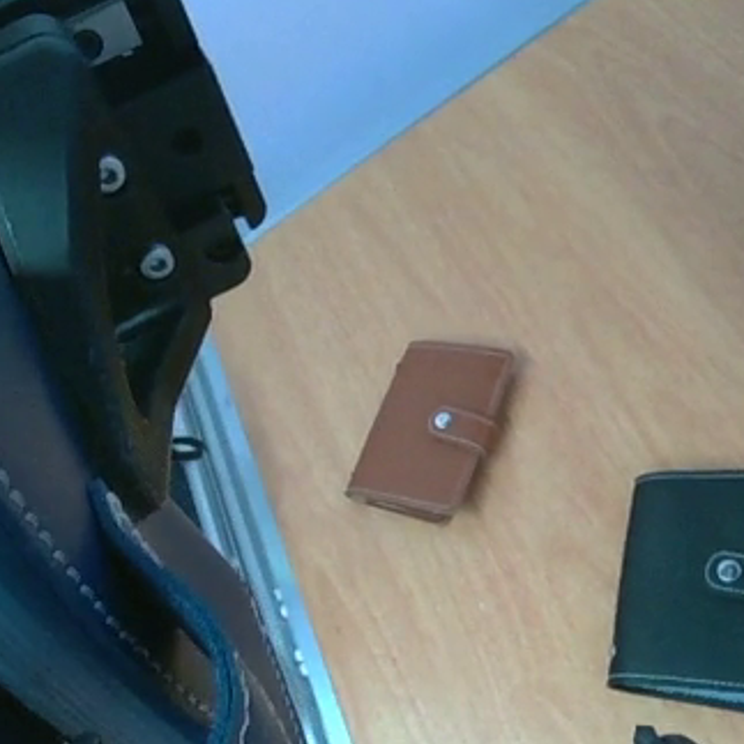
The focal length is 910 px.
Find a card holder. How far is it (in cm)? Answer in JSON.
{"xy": [708, 581], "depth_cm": 40.4}
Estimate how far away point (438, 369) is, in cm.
54.0
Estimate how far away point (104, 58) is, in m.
0.173
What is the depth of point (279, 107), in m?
0.701
